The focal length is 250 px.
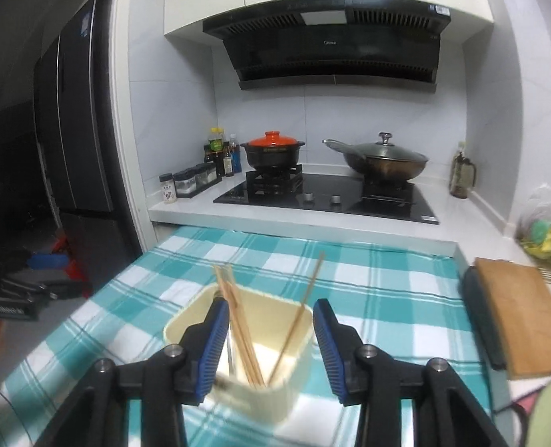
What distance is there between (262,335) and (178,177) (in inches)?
28.72

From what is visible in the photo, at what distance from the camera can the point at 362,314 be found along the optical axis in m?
0.412

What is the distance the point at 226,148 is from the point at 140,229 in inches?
22.49

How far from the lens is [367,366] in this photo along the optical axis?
0.226ft

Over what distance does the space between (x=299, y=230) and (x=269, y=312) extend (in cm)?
37.1

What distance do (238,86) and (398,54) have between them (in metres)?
0.776

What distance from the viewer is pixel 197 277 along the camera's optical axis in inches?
21.50

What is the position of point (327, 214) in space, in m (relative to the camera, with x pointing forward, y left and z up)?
(0.700, -0.151, 0.026)

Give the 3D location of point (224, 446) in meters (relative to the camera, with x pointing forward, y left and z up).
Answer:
(0.206, 0.062, -0.278)

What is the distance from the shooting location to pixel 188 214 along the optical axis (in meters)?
0.782

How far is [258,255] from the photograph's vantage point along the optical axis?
0.617 m

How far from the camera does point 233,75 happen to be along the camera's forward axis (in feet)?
3.550

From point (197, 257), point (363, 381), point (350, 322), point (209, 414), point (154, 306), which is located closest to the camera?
point (363, 381)

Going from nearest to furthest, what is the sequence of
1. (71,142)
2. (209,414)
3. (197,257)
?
(209,414)
(197,257)
(71,142)

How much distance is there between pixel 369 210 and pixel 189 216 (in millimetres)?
573

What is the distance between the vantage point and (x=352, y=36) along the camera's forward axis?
69.3 centimetres

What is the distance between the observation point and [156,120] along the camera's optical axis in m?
0.820

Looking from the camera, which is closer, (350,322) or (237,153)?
(350,322)

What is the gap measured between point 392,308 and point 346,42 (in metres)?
0.910

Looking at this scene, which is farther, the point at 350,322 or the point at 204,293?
the point at 350,322

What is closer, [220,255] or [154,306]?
[154,306]

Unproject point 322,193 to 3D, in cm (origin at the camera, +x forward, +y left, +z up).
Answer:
(84.9, -16.6, 10.4)

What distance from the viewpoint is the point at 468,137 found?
797 millimetres
